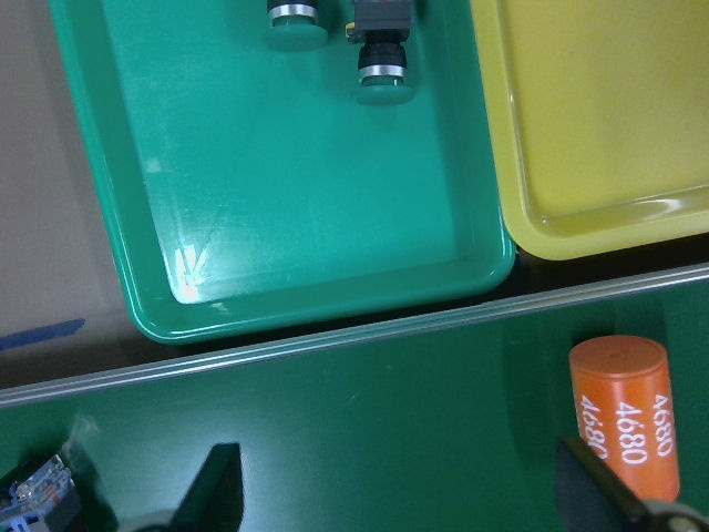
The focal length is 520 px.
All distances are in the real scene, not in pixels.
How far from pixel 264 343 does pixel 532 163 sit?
204mm

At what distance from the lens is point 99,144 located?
12.33 inches

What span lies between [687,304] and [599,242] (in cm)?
5.8

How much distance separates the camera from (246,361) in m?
0.290

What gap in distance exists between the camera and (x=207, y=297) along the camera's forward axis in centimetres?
35.1

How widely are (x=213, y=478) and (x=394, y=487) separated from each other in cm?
20.3

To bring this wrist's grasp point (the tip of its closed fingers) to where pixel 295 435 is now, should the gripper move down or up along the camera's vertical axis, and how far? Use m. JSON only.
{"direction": "down", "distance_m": 0.040}

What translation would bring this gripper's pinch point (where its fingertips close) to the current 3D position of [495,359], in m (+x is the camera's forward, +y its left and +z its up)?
(0.128, -0.066, 0.005)

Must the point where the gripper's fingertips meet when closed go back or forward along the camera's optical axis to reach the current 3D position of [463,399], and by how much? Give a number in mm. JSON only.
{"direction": "forward", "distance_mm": 132}

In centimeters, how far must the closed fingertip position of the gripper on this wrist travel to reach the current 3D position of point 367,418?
13.8

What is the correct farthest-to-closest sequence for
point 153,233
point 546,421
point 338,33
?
point 153,233
point 338,33
point 546,421

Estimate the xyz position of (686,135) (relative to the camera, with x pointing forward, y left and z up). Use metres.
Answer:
(0.328, -0.211, 0.083)

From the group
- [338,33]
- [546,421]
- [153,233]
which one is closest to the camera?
[546,421]

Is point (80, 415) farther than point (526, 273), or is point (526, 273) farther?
point (526, 273)

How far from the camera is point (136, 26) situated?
0.318 meters

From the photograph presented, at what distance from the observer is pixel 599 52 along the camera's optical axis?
1.042 feet

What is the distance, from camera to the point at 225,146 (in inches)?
13.08

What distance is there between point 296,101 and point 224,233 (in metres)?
0.098

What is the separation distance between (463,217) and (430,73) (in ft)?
0.305

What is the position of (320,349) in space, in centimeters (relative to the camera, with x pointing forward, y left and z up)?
(28.8, 2.0, -4.7)

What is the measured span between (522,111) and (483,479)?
225 mm

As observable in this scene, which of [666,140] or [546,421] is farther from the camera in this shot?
[666,140]

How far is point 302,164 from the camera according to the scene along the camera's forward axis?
1.096ft

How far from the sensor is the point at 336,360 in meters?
0.289

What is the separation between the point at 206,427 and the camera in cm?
29.7

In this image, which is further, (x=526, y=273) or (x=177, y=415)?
(x=526, y=273)

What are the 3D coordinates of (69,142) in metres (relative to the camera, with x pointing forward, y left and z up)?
(0.336, 0.188, 0.081)
